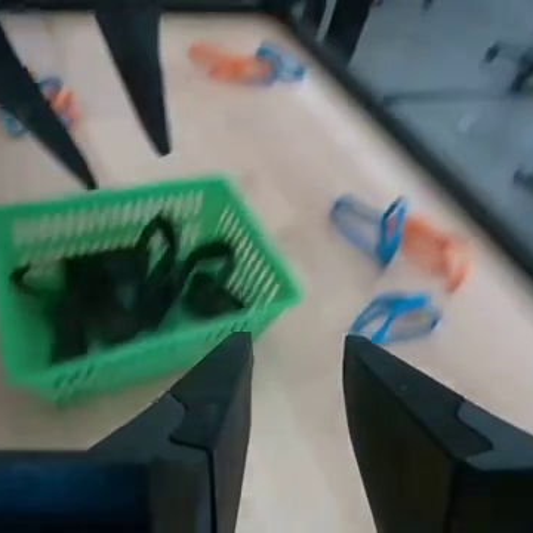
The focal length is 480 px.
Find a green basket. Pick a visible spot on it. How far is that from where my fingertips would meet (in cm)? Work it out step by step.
Where the fingertips would meet: at (303, 350), depth ~ 10.9 cm
Green basket: at (40, 231), depth ~ 27.9 cm
Forward = object depth - fingertip depth = 27.9 - 10.9 = 17.0 cm
Right of the fingertips ~ -13.7 cm
Down from the fingertips ~ -4.0 cm
Straight-line distance = sqrt(forward**2 + right**2 + down**2) = sqrt(17.0**2 + (-13.7)**2 + (-4.0)**2) = 22.2 cm
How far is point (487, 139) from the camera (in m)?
2.373
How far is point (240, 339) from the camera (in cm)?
9.9
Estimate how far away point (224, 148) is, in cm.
43.6
